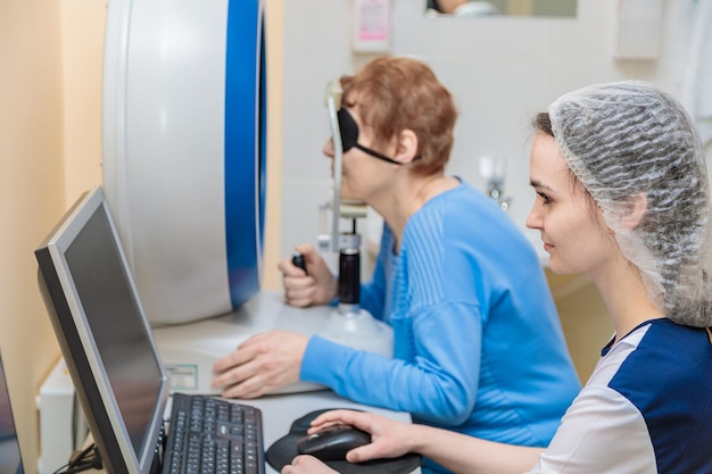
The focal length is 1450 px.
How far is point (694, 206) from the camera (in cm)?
180.1
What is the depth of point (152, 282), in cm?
214.5
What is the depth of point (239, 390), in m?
2.175
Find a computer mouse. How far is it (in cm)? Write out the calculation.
Position in the image: (332, 442)
Opposite edges: (297, 449), (370, 435)
Size in pixels = sqrt((370 - 297)^2 + (449 - 435)^2) = 74 px
Actual size: about 10.0 cm
Distance from the camera = focal length * actual size / size in pixels = 1450 * 10.0 / 74 = 195.9 cm
